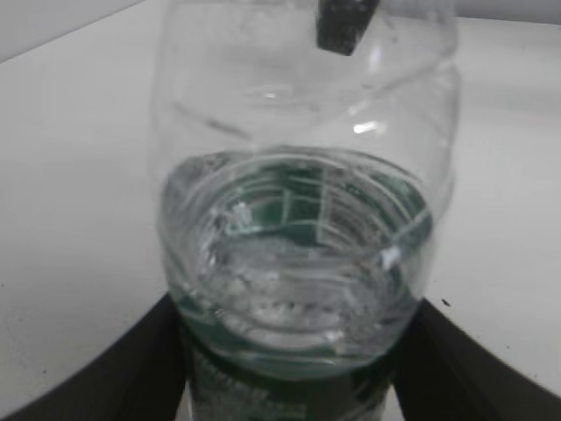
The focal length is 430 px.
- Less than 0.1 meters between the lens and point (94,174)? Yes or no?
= no
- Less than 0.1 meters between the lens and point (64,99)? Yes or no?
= no
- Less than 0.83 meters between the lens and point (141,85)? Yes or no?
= yes
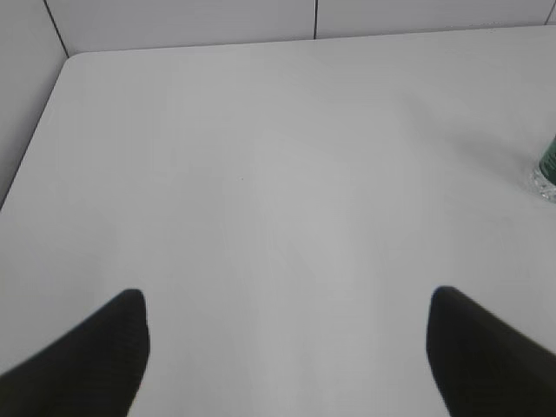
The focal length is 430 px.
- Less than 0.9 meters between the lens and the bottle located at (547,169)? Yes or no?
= yes
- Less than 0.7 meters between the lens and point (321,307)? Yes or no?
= yes
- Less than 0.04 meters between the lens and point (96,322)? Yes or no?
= no
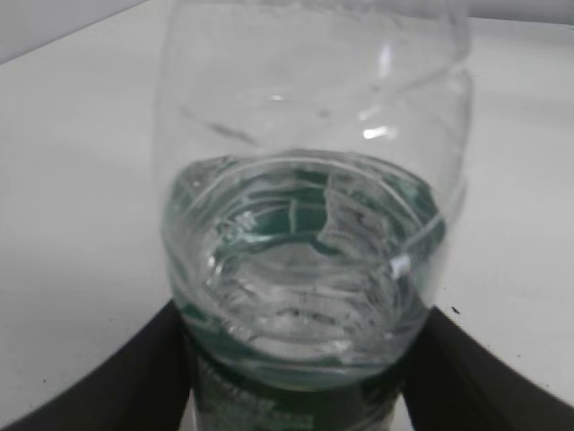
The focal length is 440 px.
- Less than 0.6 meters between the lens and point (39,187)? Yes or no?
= yes
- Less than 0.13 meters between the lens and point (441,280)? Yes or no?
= no
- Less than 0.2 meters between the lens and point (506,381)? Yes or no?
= yes
